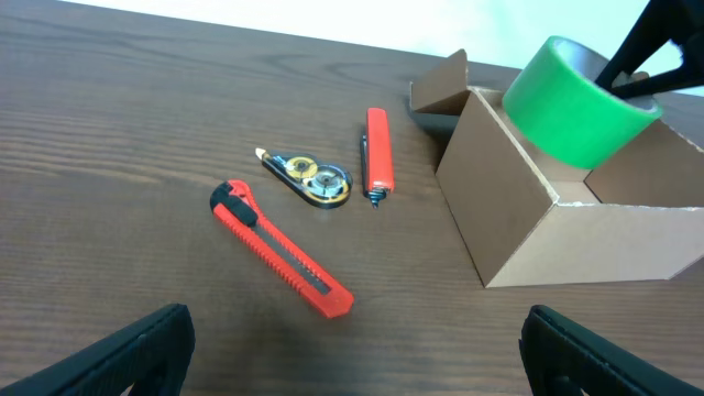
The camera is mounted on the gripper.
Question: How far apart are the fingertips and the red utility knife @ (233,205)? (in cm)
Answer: Roughly 20.7 centimetres.

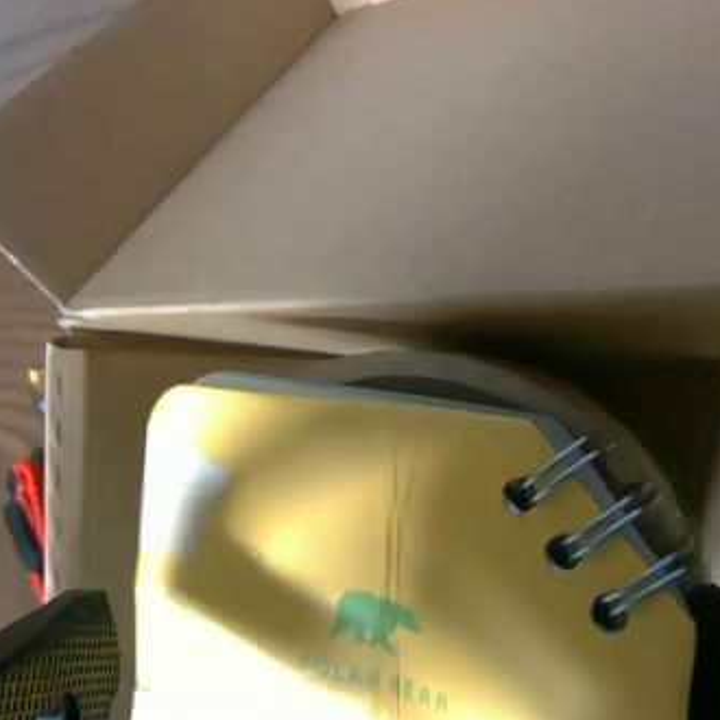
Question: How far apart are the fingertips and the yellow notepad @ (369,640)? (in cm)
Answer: Roughly 0.4 centimetres.

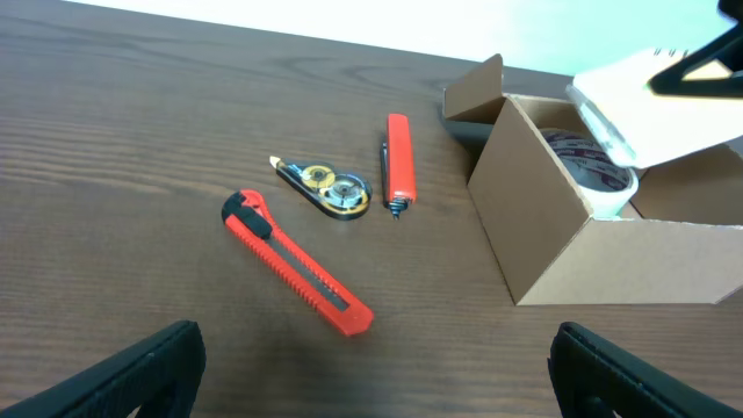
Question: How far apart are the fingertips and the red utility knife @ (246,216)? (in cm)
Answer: Roughly 20.7 centimetres.

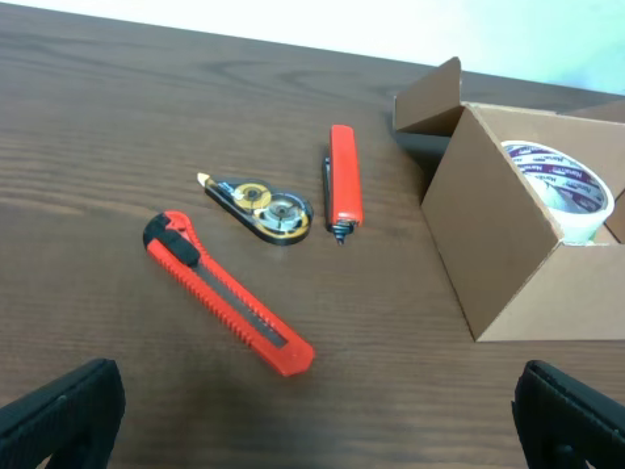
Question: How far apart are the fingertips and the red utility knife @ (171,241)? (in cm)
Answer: Roughly 20.7 centimetres.

